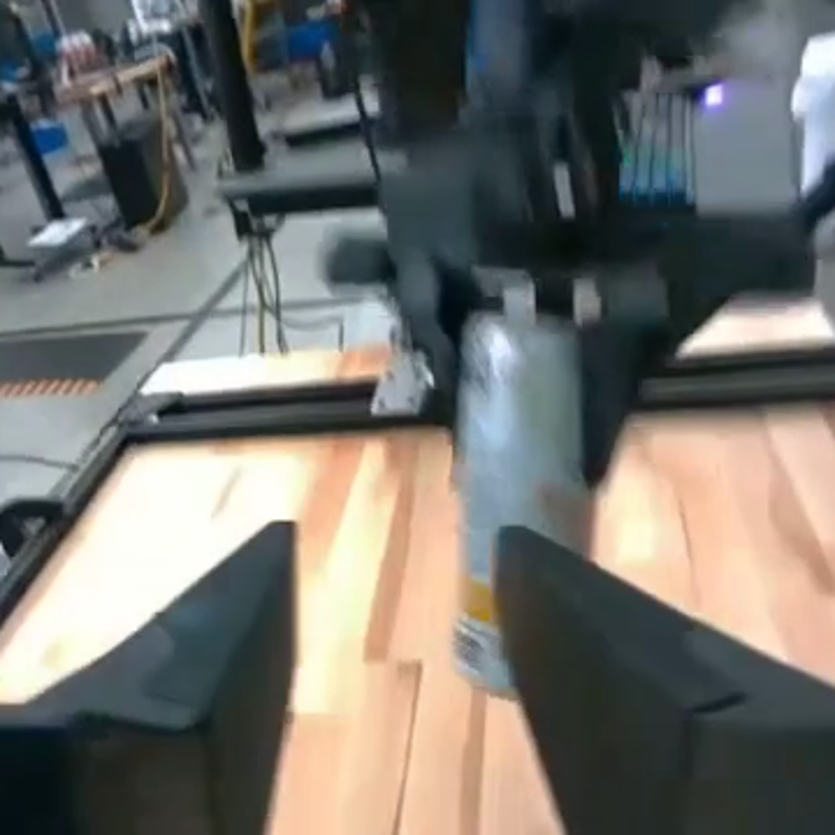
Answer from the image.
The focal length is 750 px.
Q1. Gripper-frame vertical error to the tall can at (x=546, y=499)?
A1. 6.7 cm down.

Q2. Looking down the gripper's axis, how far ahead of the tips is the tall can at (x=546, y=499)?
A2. Roughly 15.7 cm.

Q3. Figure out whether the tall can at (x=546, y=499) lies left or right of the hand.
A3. Right.

